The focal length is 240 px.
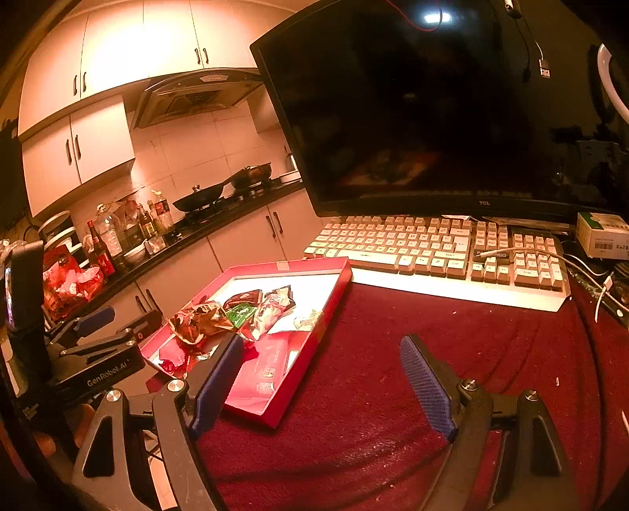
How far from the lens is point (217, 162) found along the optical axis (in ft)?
4.866

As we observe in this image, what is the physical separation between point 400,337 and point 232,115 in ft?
6.360

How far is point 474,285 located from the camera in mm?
267

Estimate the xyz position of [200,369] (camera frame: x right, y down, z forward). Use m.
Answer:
(-0.048, 0.039, 0.083)

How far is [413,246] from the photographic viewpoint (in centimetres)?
34.9

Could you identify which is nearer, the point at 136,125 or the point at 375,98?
the point at 375,98

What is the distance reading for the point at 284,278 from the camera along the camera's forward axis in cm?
42.0

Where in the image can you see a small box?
[601,235]

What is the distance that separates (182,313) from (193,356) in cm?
6.8

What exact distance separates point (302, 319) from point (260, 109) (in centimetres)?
188.8

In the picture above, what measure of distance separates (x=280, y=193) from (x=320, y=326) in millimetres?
1172

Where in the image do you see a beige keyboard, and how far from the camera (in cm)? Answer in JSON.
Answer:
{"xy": [436, 247], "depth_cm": 32.7}

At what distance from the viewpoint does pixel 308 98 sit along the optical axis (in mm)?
369

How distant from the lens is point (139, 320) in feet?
0.509

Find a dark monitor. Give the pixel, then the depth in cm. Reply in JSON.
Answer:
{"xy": [432, 117], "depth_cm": 28.4}

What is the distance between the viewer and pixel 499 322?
207 mm

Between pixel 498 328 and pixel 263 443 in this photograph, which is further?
pixel 498 328

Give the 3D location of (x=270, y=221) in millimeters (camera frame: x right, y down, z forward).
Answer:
(-270, -264, 1260)

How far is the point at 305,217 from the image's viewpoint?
4.778ft

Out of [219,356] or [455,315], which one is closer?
[219,356]
